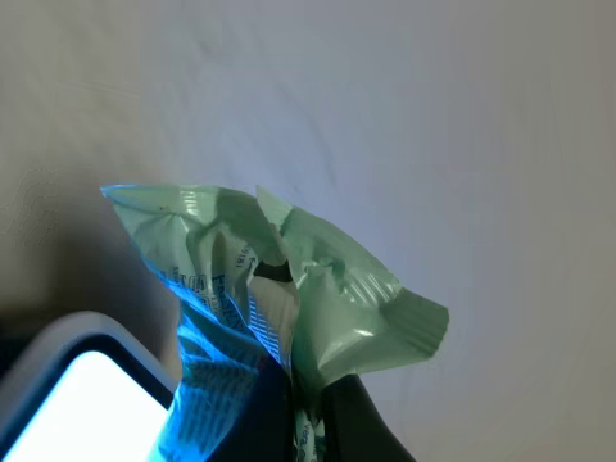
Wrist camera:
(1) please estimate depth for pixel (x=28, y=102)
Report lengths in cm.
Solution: 15.0
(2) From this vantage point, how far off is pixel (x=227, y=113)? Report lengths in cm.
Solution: 15.7
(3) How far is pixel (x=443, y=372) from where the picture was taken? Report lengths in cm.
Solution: 23.5
